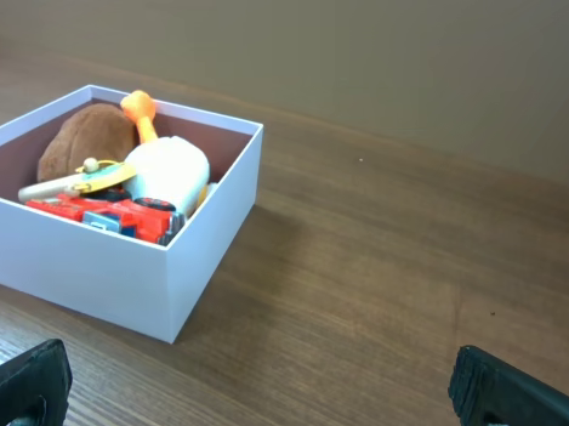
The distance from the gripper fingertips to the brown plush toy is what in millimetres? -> 293 mm
